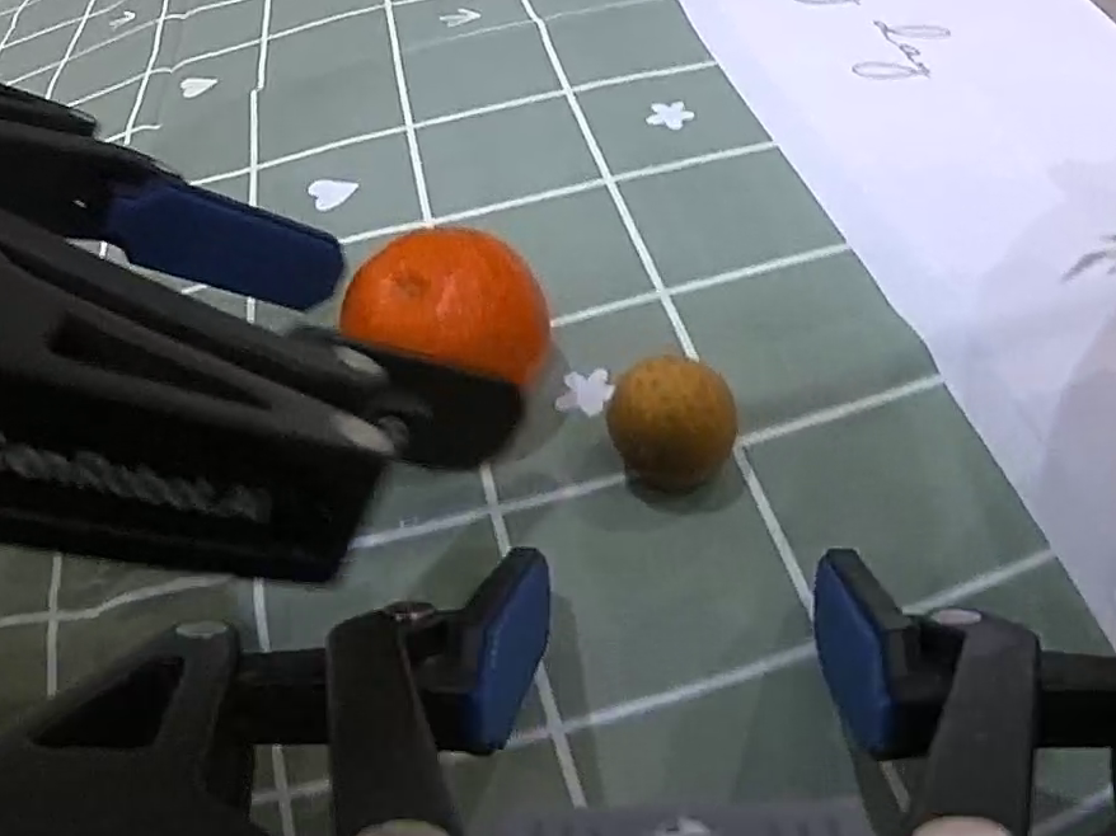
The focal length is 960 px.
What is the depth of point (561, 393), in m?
0.199
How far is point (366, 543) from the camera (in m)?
0.173
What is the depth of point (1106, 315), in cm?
21.1
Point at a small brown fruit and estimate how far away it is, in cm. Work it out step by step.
Position in the image: (674, 427)
Edge pixels: (652, 485), (692, 359)
Size in pixels = √((692 - 652)² + (485 - 359)²) = 132 px
Real size ≈ 2.4 cm
Depth = focal length × real size / size in pixels = 960 × 2.4 / 132 = 17.5 cm
